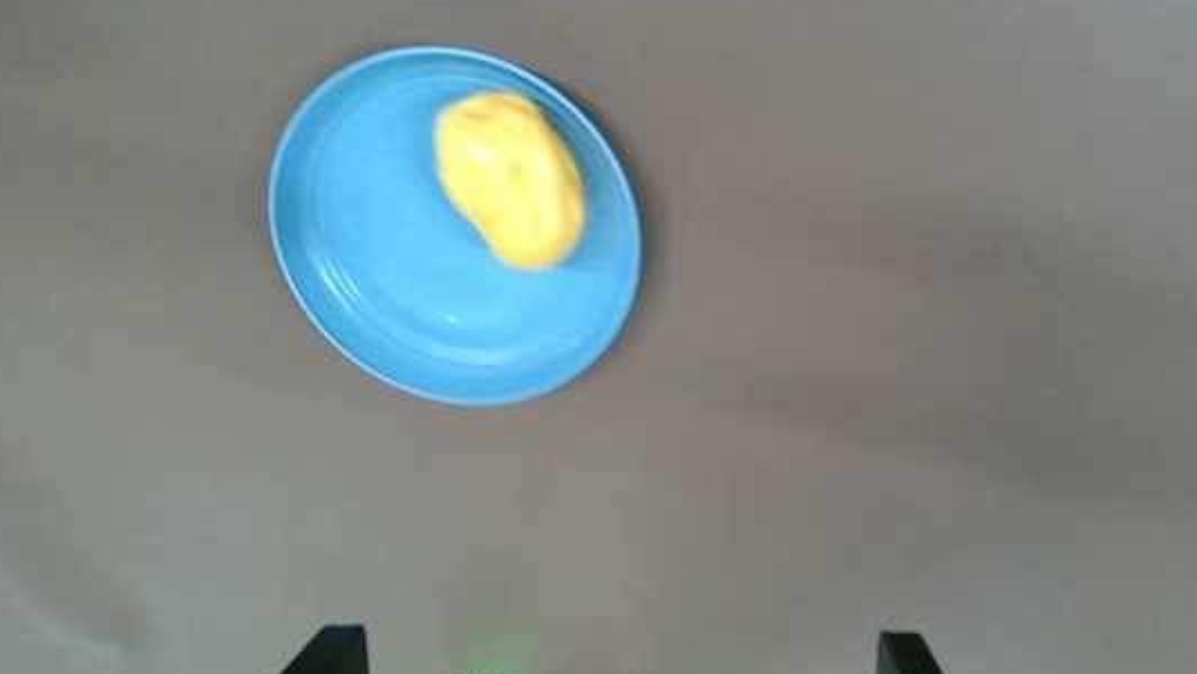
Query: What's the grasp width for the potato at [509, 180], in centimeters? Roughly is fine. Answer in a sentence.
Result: To fit around the potato at [509, 180], the fingers should spread 6 cm.
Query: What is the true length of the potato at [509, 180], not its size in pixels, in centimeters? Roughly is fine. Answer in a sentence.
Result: Measured along its longest side, the potato at [509, 180] is about 9 cm.
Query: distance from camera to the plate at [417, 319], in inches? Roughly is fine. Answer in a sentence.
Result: The plate at [417, 319] is at a depth of 20 in.
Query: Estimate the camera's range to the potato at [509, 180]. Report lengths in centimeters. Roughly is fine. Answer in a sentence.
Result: The distance between the lens and the potato at [509, 180] is 41 cm.
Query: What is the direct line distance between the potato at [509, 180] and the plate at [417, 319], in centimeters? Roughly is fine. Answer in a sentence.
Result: The direct distance between the potato at [509, 180] and the plate at [417, 319] works out to 13 cm.
